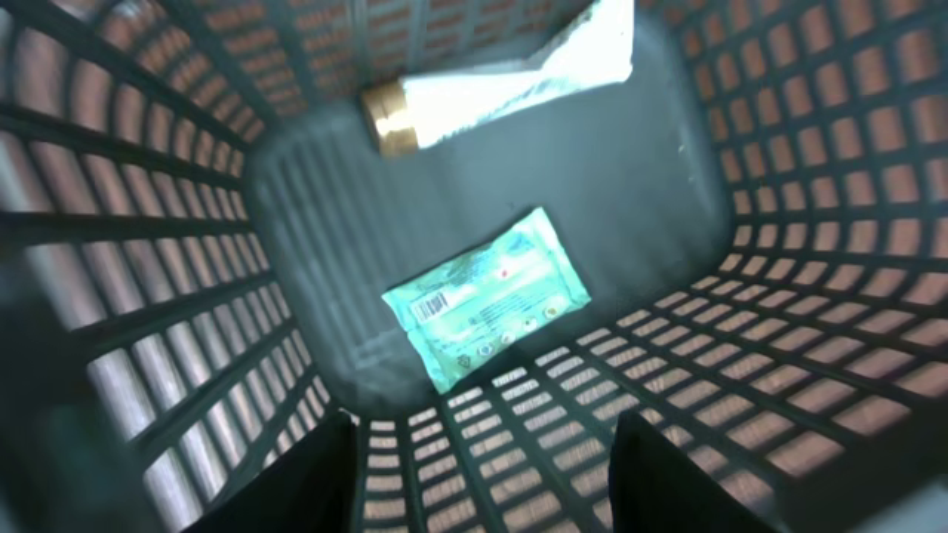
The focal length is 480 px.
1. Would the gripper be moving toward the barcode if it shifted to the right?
No
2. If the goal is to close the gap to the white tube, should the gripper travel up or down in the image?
Up
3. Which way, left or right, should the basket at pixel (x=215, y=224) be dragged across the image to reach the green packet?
Right
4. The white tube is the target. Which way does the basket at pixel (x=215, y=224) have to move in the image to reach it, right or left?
Right
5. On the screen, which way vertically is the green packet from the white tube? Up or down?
Down
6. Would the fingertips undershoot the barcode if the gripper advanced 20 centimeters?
Yes
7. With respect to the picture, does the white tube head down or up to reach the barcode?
Down
